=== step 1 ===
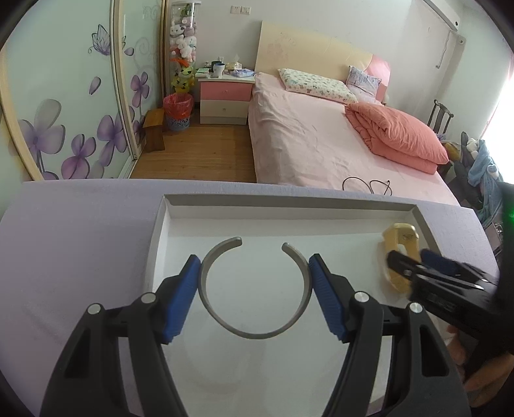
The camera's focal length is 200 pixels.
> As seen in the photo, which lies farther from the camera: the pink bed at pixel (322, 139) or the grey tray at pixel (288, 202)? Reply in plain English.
It's the pink bed.
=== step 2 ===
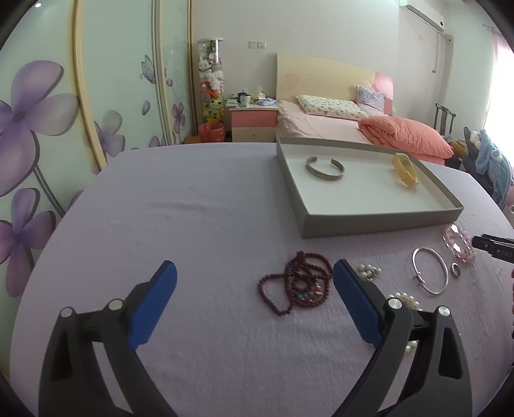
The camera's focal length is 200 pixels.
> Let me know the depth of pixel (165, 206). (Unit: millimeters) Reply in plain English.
252 mm, roughly.
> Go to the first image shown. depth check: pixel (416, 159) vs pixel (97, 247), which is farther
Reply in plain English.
The farther one is pixel (416, 159).
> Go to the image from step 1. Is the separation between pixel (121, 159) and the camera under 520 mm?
no
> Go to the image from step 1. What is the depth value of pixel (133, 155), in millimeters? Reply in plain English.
Approximately 1247 mm.
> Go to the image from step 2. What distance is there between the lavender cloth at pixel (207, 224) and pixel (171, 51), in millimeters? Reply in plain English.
My estimate is 1645 mm.
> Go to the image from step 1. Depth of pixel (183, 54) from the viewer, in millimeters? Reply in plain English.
Somewhere near 1236 mm.
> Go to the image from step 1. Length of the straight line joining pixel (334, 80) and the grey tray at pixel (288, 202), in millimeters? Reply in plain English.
approx 1966 mm
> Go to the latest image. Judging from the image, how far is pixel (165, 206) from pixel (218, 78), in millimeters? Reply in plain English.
It's about 1896 mm.
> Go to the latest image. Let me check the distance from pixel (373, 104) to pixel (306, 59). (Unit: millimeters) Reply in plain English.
Straight line: 891 mm.
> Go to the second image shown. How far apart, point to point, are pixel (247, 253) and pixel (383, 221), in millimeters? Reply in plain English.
They're about 161 mm apart.
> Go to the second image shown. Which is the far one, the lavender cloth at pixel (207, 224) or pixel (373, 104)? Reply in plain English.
The more distant is pixel (373, 104).
